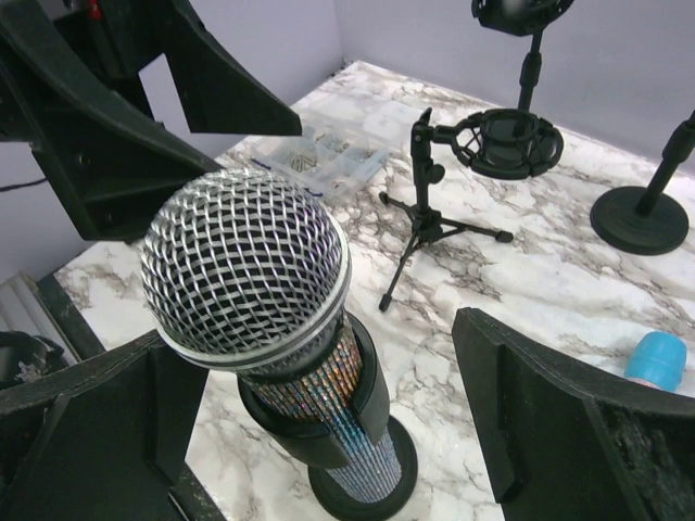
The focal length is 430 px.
The side of the image the small tripod mount near [428, 221] must move toward to reach the glitter mic near [247, 266] is the left.
the depth move for the small tripod mount near [428, 221] to reach the glitter mic near [247, 266], relative to the camera, is closer
